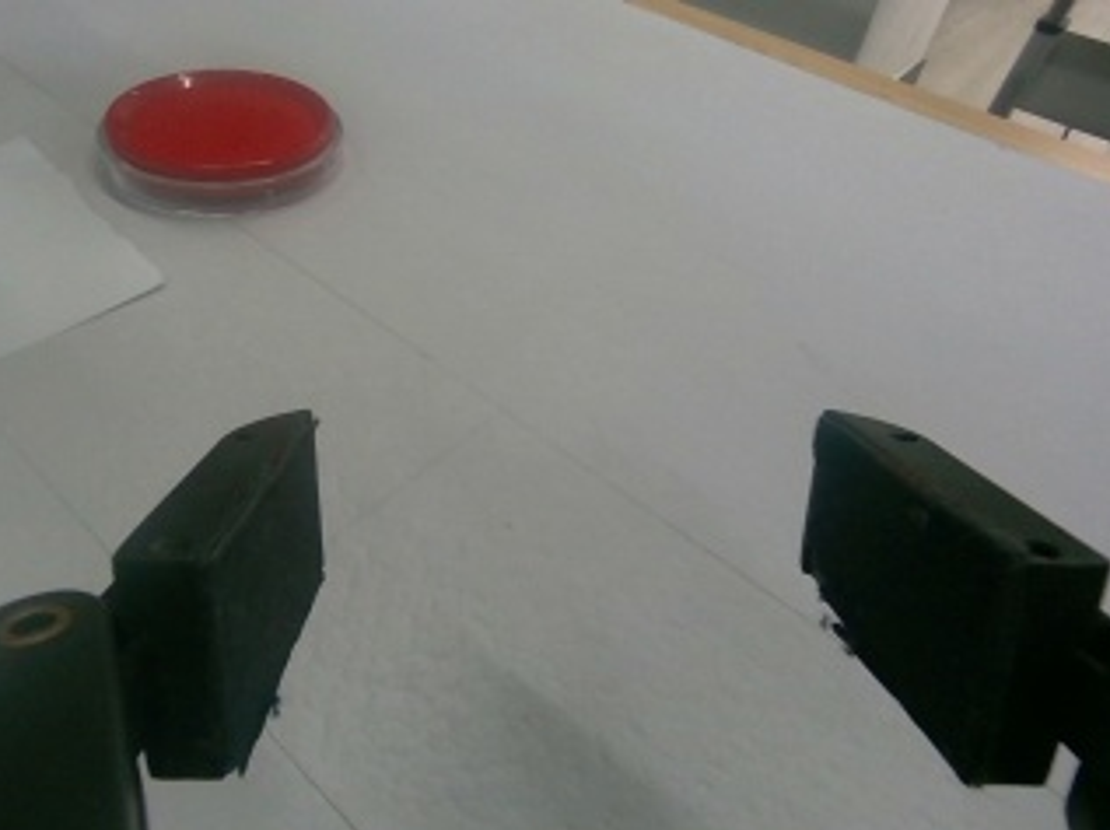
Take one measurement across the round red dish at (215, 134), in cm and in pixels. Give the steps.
True size ≈ 7.5 cm
Opposite edges: (103, 140), (337, 140)
Apparent size = 337 − 103 = 234 px
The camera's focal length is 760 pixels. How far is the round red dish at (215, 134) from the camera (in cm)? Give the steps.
Depth = focal length × true size / apparent size = 760 × 7.5 / 234 = 24.4 cm
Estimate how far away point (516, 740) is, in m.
0.138
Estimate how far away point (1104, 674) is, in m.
0.063
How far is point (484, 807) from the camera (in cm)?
13.0
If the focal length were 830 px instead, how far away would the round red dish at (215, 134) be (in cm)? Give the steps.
Depth = focal length × true size / apparent size = 830 × 7.5 / 234 = 26.6 cm
